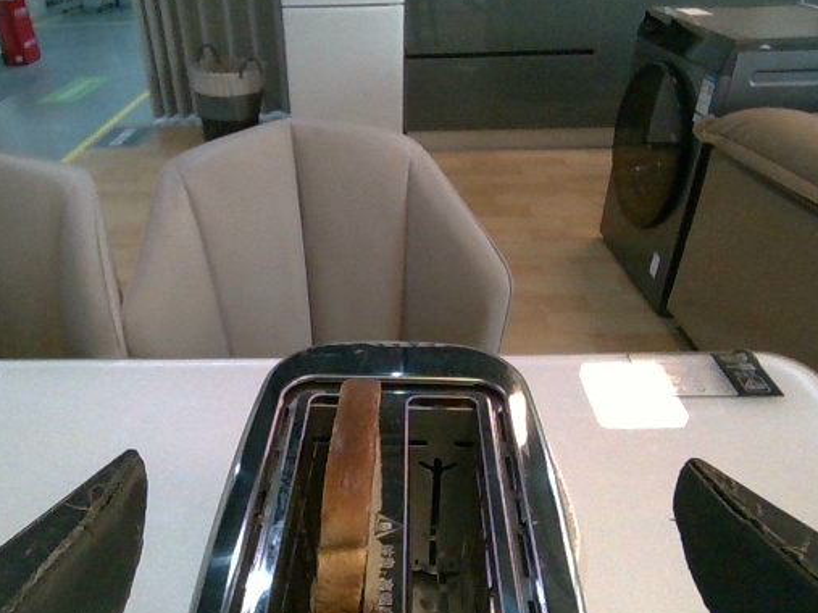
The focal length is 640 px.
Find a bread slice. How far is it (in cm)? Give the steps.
Position in the image: (349, 504)
Edges: (322, 507), (373, 513)
Apparent span = sqrt((373 - 322)**2 + (513 - 507)**2) = 51 px
True span ~ 2.0 cm
Depth = focal length * true span / apparent span = 640 * 2.0 / 51 = 25.1 cm
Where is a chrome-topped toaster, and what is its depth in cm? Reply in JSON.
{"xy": [550, 586], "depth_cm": 24.9}
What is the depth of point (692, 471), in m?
0.096
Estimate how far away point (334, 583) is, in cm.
24.3
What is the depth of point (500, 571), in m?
0.260
